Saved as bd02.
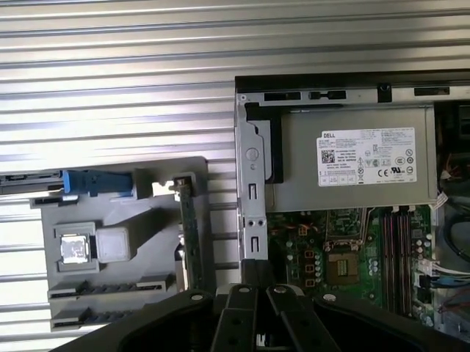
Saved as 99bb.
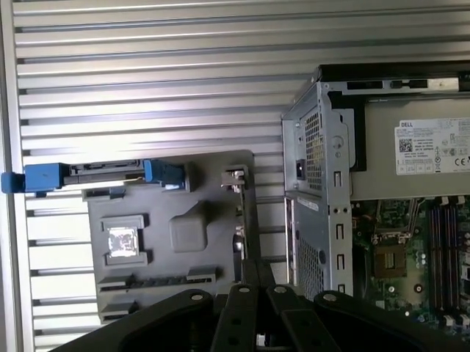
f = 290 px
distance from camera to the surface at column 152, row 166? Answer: 21.5 cm.
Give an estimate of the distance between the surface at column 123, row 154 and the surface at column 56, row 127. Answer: 9.6 cm.
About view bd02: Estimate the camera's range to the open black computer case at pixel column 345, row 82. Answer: 21.1 cm.
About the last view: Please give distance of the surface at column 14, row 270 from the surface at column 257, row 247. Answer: 32.1 cm.
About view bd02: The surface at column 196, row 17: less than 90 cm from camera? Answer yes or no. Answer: Yes.
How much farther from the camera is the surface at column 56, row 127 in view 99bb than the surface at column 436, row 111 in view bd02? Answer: 14.1 cm.
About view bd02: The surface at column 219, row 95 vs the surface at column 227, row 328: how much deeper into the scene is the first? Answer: 29.2 cm.
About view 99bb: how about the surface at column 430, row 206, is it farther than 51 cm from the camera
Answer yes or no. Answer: No.
